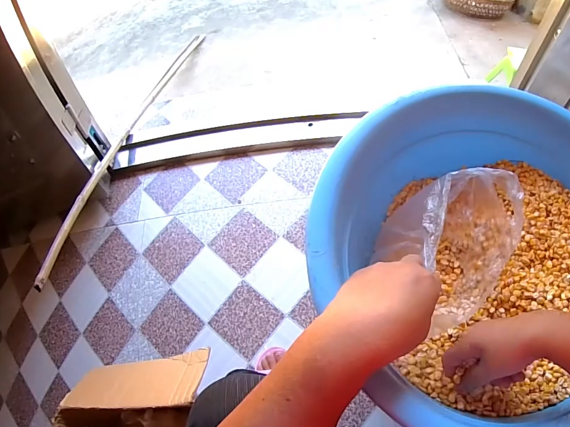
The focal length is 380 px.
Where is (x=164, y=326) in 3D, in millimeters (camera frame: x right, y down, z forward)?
(-307, 255, 862)

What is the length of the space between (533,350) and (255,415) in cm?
25.2

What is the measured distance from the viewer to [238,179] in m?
1.03

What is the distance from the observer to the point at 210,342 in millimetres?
832

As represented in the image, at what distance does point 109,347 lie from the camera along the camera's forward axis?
0.85 meters

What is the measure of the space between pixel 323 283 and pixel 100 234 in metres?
0.90

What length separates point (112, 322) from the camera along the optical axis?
884 mm

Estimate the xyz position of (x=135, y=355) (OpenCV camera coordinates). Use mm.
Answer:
(-391, 318, 831)

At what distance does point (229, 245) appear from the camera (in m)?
0.94

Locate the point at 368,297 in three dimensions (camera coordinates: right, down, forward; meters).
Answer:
(0.062, 0.064, 0.279)

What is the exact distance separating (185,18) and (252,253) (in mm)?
1687

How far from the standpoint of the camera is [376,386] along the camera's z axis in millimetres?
283

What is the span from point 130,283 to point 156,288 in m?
0.08

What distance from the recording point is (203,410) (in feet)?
1.20

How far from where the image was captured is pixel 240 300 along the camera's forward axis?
2.850 feet

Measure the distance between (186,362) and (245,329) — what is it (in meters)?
0.25

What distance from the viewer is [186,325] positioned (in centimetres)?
86.1

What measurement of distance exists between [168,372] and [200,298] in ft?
1.04
